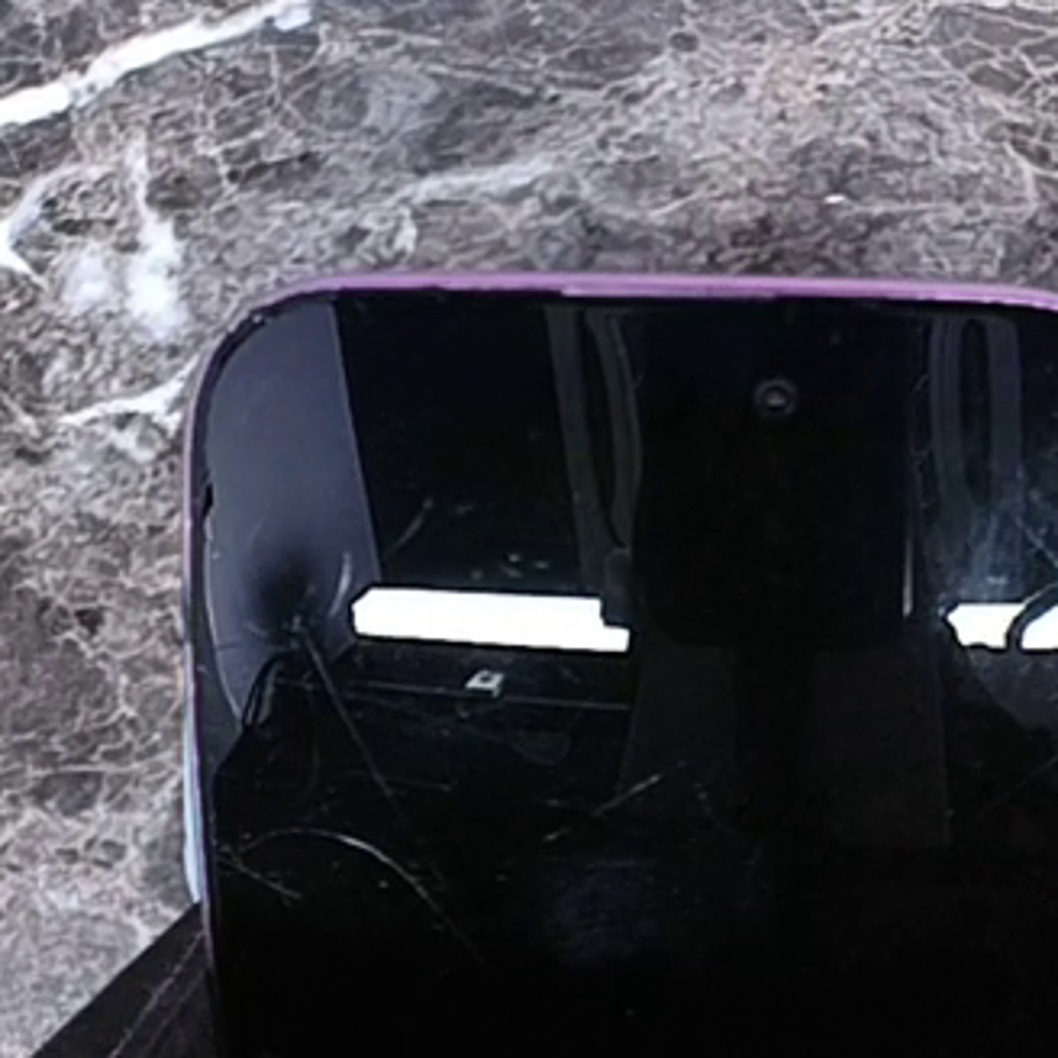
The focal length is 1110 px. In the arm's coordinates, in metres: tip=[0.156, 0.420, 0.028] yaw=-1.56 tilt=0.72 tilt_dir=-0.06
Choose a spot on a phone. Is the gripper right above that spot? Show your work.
Phone: at (682, 643)
Where the gripper would land: (639, 964)
Offset right in the image ~ 0.002 m
Offset up in the image ~ 0.030 m
Image right, in the arm's axes = (cos(yaw), sin(yaw)) = (cos(-1.56), sin(-1.56)) = (0.011, -1.000)
Image up, in the arm's axes = (-sin(yaw), cos(yaw)) = (1.000, 0.011)
Move = offset right * image right + offset up * image up = 0.002 * (0.011, -1.000) + 0.030 * (1.000, 0.011) = (0.030, -0.002) m
Target = tip + move = (0.156, 0.420) + (0.030, -0.002) = (0.186, 0.418) m
Distance to move = sqrt(0.030**2 + (-0.002)**2) = 0.030 m
Lined up (within 0.02 m)? 0.030 >= 0.02, so no
